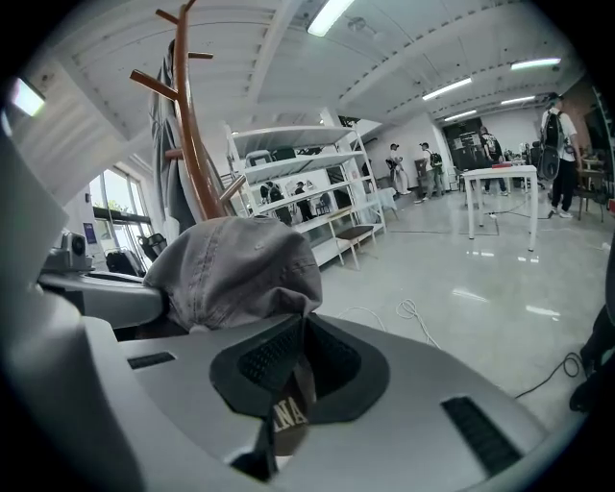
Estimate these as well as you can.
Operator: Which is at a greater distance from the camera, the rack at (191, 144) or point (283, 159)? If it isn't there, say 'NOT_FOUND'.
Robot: point (283, 159)
